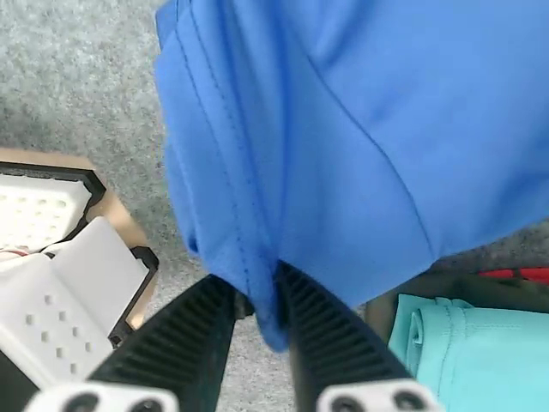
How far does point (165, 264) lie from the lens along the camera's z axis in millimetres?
232

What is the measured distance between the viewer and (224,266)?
0.12 metres

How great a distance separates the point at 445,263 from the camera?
216mm

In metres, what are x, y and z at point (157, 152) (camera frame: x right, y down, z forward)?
(-0.065, -0.028, 0.200)

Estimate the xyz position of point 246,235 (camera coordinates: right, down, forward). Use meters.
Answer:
(-0.012, 0.009, 0.125)

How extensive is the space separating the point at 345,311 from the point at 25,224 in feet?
0.58

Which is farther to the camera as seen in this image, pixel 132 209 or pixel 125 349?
pixel 132 209

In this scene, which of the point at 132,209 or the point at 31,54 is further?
the point at 132,209

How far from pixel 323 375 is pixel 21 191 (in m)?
0.18

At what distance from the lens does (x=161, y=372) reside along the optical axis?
0.274ft

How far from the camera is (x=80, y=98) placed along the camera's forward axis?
19.1 cm

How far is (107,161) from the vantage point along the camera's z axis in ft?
0.67

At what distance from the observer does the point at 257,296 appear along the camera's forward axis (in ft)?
0.40

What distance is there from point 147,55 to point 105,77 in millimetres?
24

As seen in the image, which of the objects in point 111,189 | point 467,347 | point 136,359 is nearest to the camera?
point 136,359

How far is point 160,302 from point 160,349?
16.6 cm

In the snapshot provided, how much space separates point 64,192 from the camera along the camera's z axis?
0.20m
